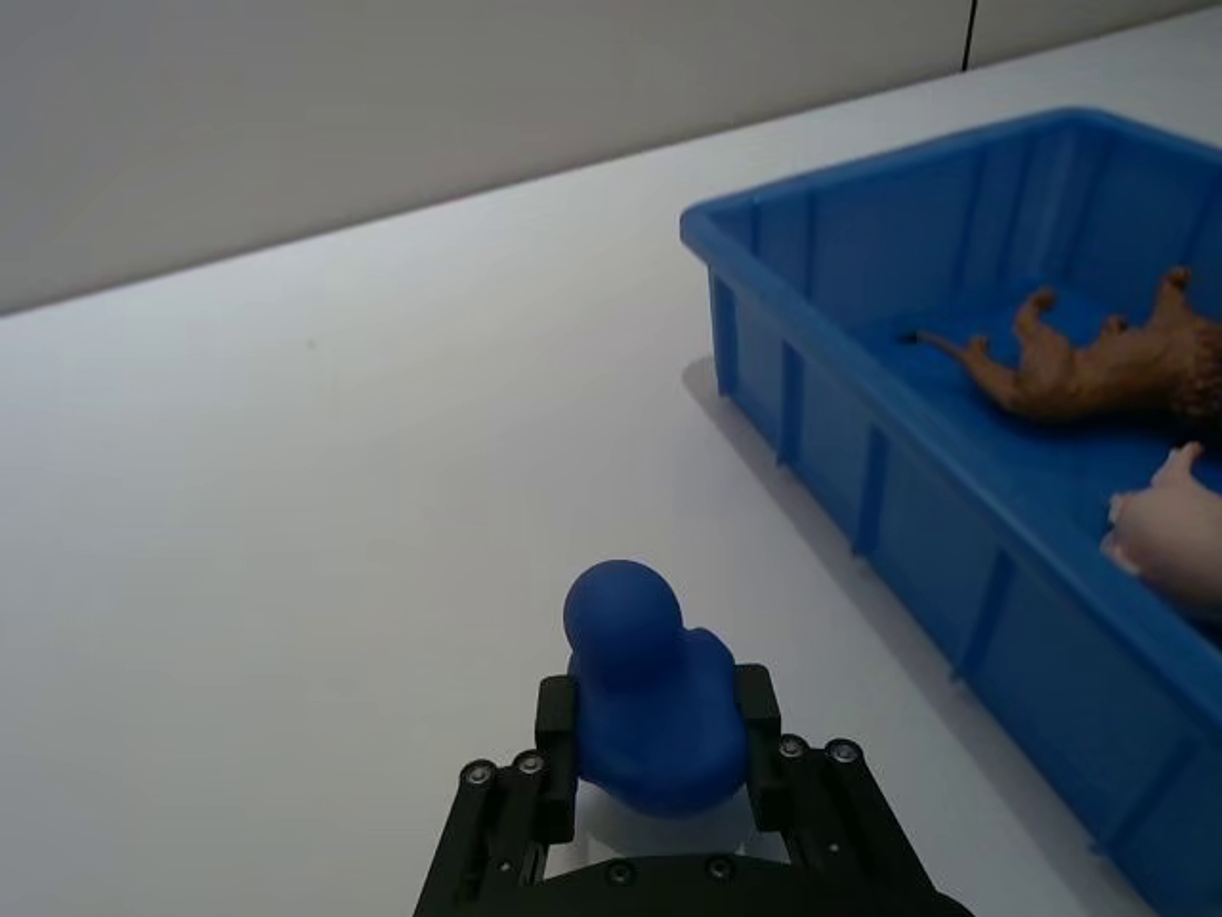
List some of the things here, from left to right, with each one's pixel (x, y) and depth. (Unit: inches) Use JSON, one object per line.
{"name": "blue plastic bin", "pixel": [990, 526], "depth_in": 5.5}
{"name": "pink pig figurine", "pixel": [1167, 533], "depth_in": 7.0}
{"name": "brown lion figurine", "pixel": [1171, 363], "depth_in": 9.0}

